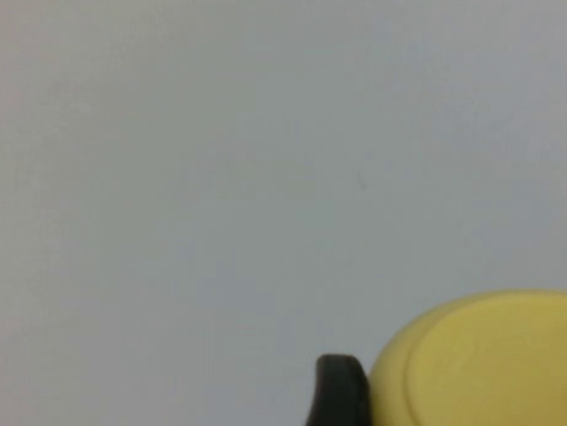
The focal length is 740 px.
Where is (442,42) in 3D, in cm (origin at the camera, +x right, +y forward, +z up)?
(11.4, 53.8, 12.2)

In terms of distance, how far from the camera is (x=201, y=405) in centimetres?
55.7

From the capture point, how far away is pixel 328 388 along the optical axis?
0.106 meters

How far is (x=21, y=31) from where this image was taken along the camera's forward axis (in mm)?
507

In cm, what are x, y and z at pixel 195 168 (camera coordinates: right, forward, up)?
(-6.1, 51.3, 3.1)

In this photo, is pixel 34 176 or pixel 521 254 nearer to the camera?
pixel 34 176

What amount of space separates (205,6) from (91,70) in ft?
0.290

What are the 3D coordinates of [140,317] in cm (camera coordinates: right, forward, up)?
(-10.2, 53.0, -7.5)

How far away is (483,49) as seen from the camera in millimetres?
548

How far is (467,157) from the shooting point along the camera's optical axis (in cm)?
56.8

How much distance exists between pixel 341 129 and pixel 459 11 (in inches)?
4.65

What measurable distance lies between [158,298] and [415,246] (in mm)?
199

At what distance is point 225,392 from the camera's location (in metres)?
0.560

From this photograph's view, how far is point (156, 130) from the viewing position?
1.674 ft

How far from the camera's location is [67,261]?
51.1 centimetres

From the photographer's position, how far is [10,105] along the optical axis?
50.9 cm

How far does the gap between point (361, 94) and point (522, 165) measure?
5.83 inches

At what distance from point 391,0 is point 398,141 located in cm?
9.9

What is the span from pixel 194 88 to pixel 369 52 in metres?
0.125
